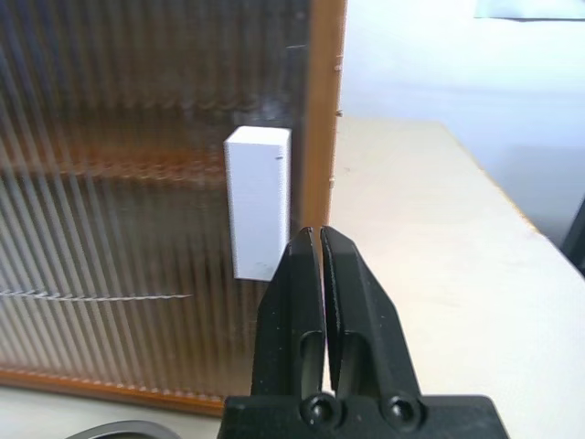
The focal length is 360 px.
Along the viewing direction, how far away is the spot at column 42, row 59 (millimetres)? 136 millimetres.
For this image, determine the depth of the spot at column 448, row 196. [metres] 0.491 metres.
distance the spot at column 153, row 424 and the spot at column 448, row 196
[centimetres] 43.5 centimetres.
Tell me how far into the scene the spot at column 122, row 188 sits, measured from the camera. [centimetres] 15.9 centimetres.
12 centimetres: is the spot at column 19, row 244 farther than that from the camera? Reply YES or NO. YES.
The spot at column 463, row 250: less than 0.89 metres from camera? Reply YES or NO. YES.
